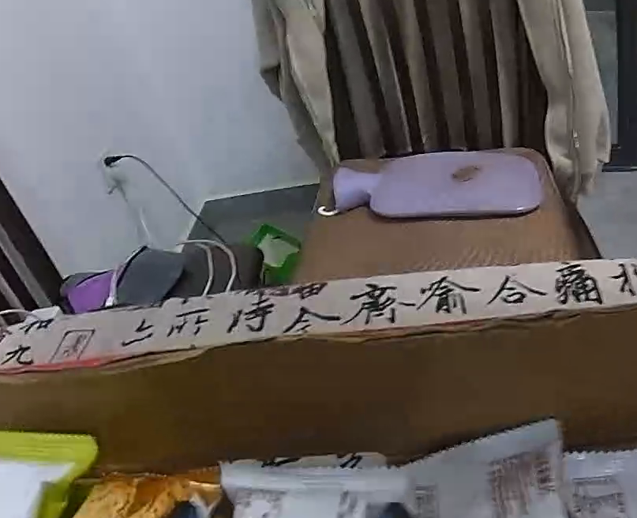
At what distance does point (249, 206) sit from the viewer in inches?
64.97

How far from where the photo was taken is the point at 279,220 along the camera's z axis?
1.581 meters

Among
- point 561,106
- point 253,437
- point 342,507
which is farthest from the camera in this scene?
point 561,106

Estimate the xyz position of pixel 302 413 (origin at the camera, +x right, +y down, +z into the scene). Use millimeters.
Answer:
(-5, 49, 183)

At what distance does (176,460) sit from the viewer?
0.665 feet

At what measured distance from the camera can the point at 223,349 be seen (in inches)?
6.76

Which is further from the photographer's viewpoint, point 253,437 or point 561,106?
point 561,106

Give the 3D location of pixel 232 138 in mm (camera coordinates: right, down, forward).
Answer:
(-227, -330, 1562)

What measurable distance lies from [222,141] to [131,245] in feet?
1.328

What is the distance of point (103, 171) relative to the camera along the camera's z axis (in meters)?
1.270

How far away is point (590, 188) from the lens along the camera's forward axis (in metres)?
0.981

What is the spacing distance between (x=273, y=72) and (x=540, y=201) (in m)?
0.508

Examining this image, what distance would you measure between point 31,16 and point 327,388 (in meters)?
1.187

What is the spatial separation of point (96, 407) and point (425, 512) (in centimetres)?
11.8

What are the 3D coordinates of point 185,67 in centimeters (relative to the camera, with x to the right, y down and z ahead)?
(-33.4, -50.7, 144.8)

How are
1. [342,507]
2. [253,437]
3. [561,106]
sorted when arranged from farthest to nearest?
[561,106]
[253,437]
[342,507]

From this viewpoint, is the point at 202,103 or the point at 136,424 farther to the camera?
the point at 202,103

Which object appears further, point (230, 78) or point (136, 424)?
point (230, 78)

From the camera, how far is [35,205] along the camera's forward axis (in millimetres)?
1034

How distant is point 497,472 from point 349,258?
0.606m

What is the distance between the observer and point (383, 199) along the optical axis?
2.746ft

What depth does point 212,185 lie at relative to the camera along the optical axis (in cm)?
164.9

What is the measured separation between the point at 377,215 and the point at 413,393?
0.662 metres
